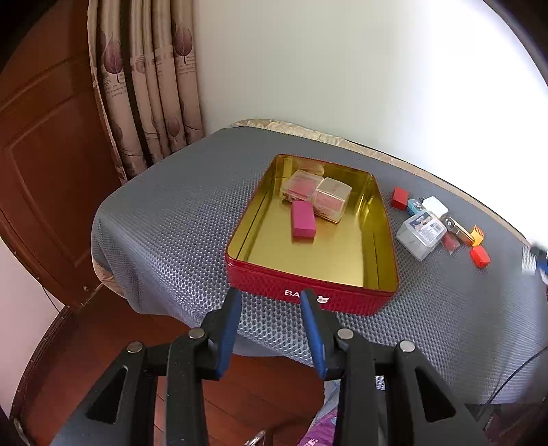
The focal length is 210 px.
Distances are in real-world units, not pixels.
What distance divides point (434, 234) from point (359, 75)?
0.489 metres

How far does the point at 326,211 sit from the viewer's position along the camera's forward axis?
0.301 metres

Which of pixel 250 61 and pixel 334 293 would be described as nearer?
pixel 334 293

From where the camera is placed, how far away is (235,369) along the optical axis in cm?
60.7

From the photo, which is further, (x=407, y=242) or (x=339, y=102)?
(x=339, y=102)

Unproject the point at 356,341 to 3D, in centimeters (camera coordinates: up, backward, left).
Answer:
(-4.1, -6.9, -3.3)

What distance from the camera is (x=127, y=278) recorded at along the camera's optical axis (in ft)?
1.293

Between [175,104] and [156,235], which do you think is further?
[175,104]

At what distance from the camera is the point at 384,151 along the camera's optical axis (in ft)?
1.768

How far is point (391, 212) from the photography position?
333mm

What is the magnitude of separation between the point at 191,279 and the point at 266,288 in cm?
9.8

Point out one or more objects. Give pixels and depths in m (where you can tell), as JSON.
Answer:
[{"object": "clear case", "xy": [421, 234]}, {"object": "pink block", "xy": [301, 224], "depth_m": 0.278}, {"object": "white cube", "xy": [435, 207], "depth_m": 0.302}, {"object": "red tin", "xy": [354, 299], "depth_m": 0.184}, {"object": "small red block", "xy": [399, 198], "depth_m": 0.338}]

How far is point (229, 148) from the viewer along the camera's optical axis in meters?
0.493

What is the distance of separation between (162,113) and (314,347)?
35.76 inches

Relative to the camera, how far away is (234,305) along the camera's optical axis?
9.8 centimetres

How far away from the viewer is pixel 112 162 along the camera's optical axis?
0.591m

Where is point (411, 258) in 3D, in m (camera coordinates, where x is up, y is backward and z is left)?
(-0.036, -0.262, -0.211)

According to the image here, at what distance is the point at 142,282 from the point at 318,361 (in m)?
0.423
